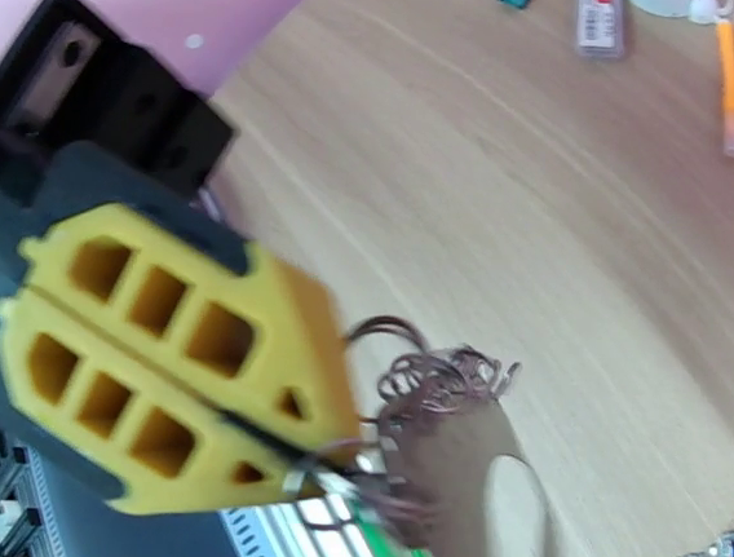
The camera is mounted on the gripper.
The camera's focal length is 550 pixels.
What's the camera depth reading for the spot at (x=682, y=310)? A rough figure will do. Tell me briefly.
Answer: Approximately 32 cm.
I'm checking: the spot at (x=437, y=71) further than 22 cm from the camera? Answer yes or no.
Answer: yes
How much further from the lens than the spot at (x=35, y=87) is the spot at (x=380, y=126)? A rough figure will do. Tell me briefly.
Answer: About 41 cm further away.
Find which of the spot at (x=733, y=409) and the spot at (x=176, y=257) lies farther from the camera. Answer in a sentence.
Answer: The spot at (x=733, y=409) is more distant.
The spot at (x=403, y=56) is how far from the camera? A rough figure will do. Answer in a sentence.
Answer: The spot at (x=403, y=56) sits about 51 cm away.
